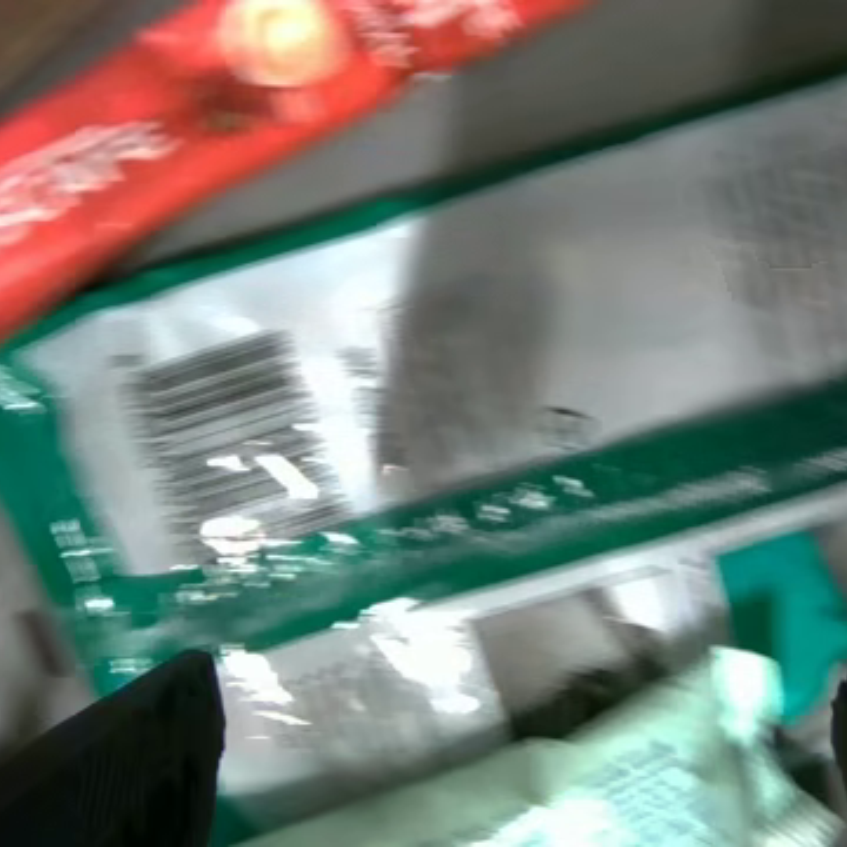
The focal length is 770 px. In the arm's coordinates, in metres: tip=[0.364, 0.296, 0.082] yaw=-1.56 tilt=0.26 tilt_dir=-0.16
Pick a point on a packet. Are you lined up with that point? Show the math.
Packet: at (252, 74)
Going straight down, the gripper lands at: (514, 549)
Offset right in the image: about -0.045 m
Offset up in the image: about 0.083 m
Image right, in the arm's axes = (cos(yaw), sin(yaw)) = (cos(-1.56), sin(-1.56)) = (0.011, -1.000)
Image up, in the arm's axes = (-sin(yaw), cos(yaw)) = (1.000, 0.011)
Move = offset right * image right + offset up * image up = -0.045 * (0.011, -1.000) + 0.083 * (1.000, 0.011) = (0.083, 0.046) m
Goal = tip + move = (0.364, 0.296) + (0.083, 0.046) = (0.447, 0.342) m
Distance to move = sqrt(0.083^2 + 0.046^2) = 0.095 m
Lined up (within 0.02 m)? 0.095 >= 0.02, so no
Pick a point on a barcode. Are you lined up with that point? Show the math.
Barcode: at (222, 403)
Going straight down, the gripper lands at: (514, 549)
Offset right in the image: about -0.054 m
Offset up in the image: about 0.028 m
Image right, in the arm's axes = (cos(yaw), sin(yaw)) = (cos(-1.56), sin(-1.56)) = (0.011, -1.000)
Image up, in the arm's axes = (-sin(yaw), cos(yaw)) = (1.000, 0.011)
Move = offset right * image right + offset up * image up = -0.054 * (0.011, -1.000) + 0.028 * (1.000, 0.011) = (0.027, 0.054) m
Goal = tip + move = (0.364, 0.296) + (0.027, 0.054) = (0.391, 0.350) m
Distance to move = sqrt(0.027^2 + 0.054^2) = 0.060 m
Lined up (within 0.02 m)? 0.060 >= 0.02, so no
